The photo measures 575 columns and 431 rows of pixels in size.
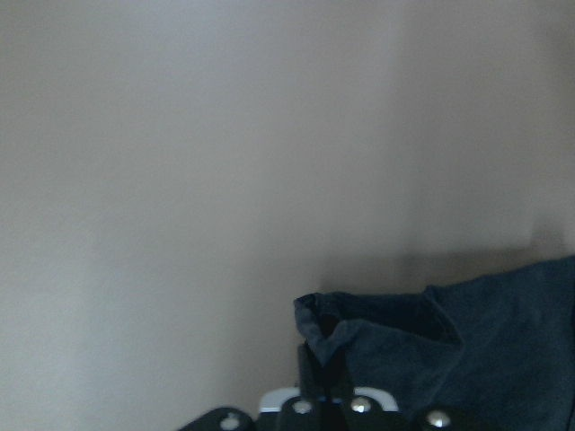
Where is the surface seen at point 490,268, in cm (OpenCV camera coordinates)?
(13.4, 3.3, 27.7)

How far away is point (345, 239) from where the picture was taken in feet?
0.865

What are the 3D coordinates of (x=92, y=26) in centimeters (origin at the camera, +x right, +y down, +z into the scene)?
(-12.2, -12.0, 26.2)

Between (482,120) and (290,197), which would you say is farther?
(482,120)

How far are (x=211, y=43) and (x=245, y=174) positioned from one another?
89mm

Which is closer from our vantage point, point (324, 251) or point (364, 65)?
point (324, 251)

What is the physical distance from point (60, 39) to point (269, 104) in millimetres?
133

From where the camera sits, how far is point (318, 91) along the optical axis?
0.276 m

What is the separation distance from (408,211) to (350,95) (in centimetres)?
8.6

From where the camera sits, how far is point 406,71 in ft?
0.944

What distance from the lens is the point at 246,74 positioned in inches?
10.65

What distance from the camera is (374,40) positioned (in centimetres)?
28.7

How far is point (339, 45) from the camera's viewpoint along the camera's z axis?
0.282 metres

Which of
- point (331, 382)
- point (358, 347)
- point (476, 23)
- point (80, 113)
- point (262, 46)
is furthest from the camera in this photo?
point (476, 23)

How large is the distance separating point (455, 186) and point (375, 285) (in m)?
0.088

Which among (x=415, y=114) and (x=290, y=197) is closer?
(x=290, y=197)

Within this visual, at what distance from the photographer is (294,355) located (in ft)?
0.808

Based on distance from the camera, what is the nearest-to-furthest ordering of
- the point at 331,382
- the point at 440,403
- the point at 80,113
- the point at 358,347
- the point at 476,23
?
the point at 331,382, the point at 358,347, the point at 440,403, the point at 80,113, the point at 476,23

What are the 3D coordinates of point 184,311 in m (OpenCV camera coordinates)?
(-0.062, 0.056, 0.249)

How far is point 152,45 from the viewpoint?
0.869 feet

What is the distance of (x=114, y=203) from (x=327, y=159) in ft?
0.438

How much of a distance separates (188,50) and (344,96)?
105mm

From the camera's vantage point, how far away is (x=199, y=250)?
0.253 metres
